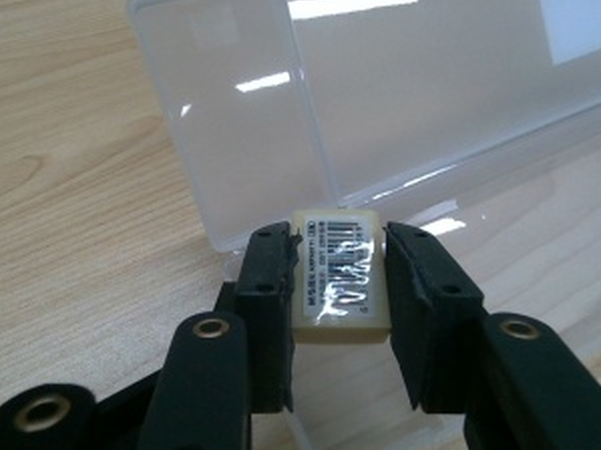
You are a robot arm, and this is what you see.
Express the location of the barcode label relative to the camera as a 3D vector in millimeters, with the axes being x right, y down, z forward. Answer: (11, 1, 109)
